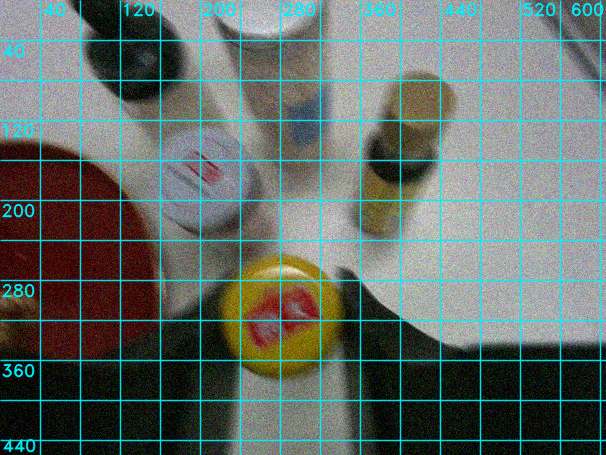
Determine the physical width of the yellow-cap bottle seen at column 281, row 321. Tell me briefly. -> Maybe 33 millimetres.
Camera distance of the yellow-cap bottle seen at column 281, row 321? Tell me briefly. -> Approximately 102 millimetres.
